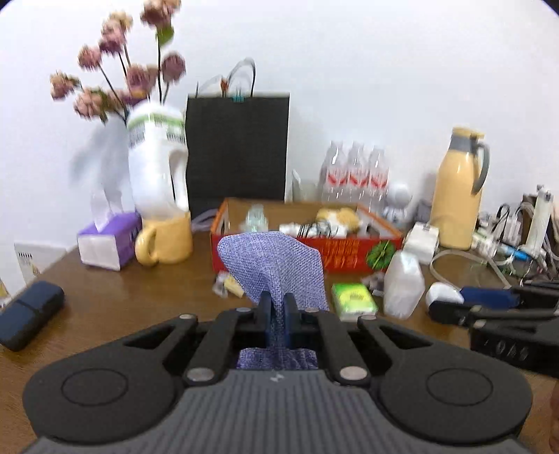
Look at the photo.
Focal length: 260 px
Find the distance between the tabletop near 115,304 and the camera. Approx. 31.4 cm
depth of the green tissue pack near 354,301 Approx. 33.1 cm
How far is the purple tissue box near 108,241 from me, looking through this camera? Approx. 37.7 cm
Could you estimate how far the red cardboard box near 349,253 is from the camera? Approx. 42.6 cm
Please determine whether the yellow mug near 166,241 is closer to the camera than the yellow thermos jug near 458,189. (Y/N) Y
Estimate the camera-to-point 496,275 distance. Approx. 44.0 cm
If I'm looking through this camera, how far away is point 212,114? Approx. 56.5 cm
